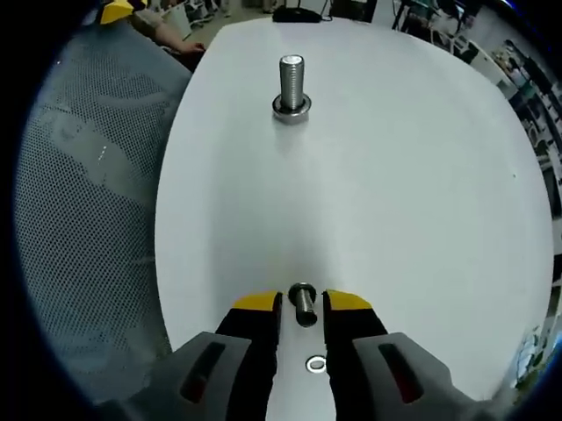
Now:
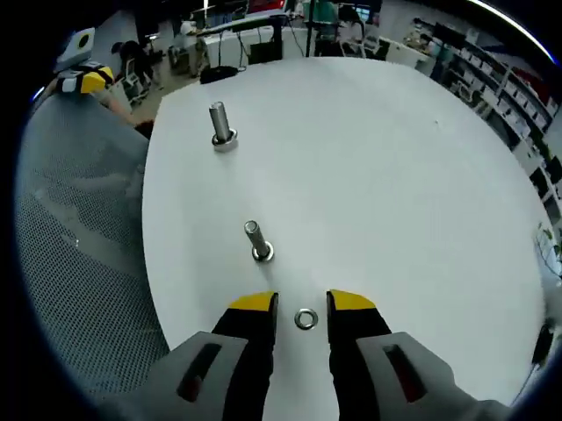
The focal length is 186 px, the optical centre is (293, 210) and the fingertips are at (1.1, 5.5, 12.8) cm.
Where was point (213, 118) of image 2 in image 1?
[283, 75]
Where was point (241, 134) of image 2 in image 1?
[314, 105]
